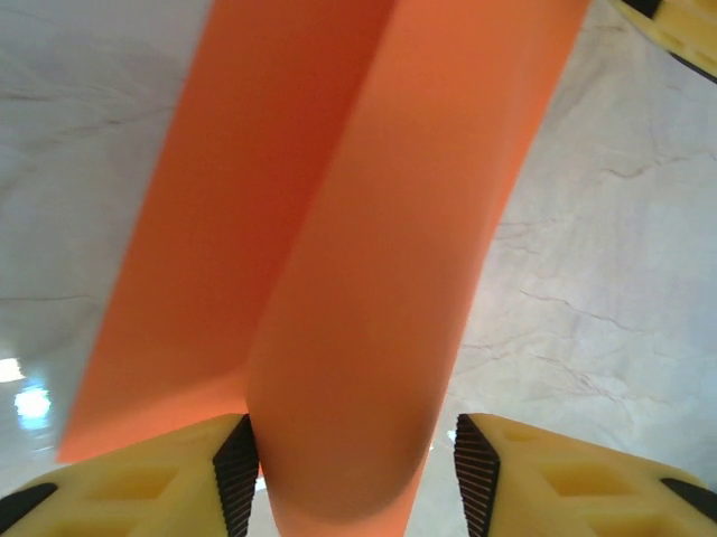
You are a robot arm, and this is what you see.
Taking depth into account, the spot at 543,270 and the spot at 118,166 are 0.137 metres apart.
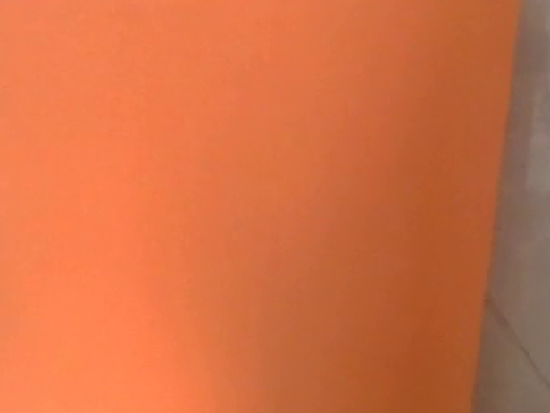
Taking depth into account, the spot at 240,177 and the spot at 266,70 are 0.014 metres apart.
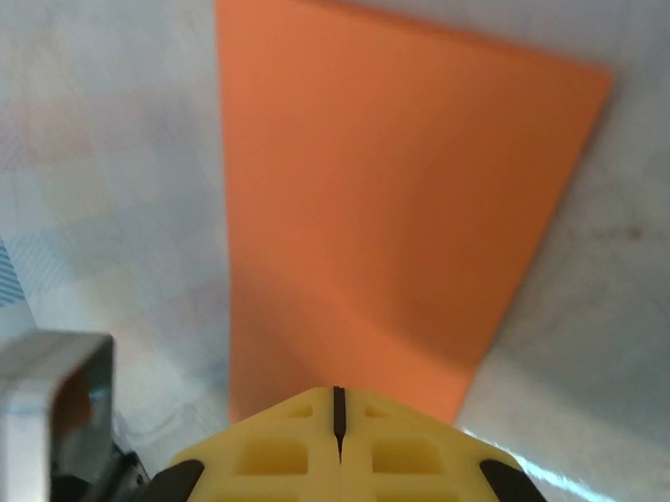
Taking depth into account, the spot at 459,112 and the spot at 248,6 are 0.067 metres apart.
